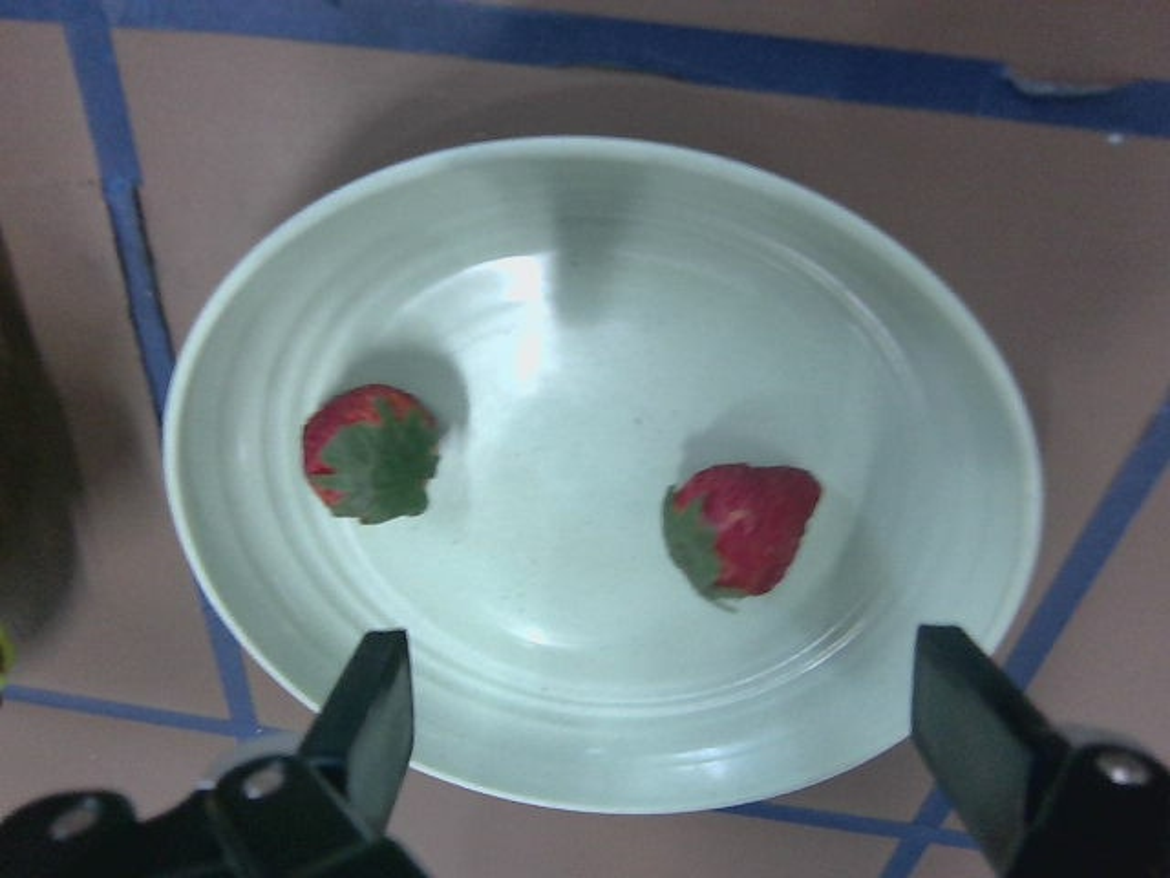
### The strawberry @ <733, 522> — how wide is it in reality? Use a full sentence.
The span of the strawberry @ <733, 522> from edge to edge is 3.3 centimetres.

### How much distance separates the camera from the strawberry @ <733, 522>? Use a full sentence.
From where the picture was taken, the strawberry @ <733, 522> is about 19.2 centimetres away.

